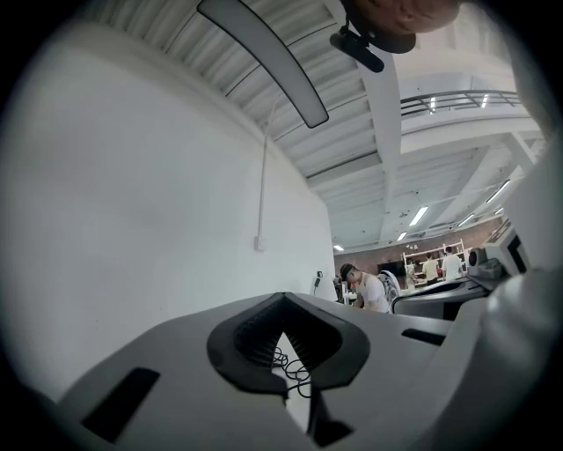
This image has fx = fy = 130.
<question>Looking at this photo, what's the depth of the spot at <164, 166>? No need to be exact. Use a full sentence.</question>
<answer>The spot at <164, 166> appears at a camera distance of 466 mm.</answer>
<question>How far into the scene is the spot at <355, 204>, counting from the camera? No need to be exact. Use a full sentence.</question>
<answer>Measured from the camera, the spot at <355, 204> is 2574 mm away.</answer>
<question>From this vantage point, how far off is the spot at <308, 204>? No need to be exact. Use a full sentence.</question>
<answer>Looking through the camera, the spot at <308, 204> is about 1806 mm away.</answer>
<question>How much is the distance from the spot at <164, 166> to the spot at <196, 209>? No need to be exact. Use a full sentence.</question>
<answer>The spot at <164, 166> and the spot at <196, 209> sit about 255 mm from each other.</answer>
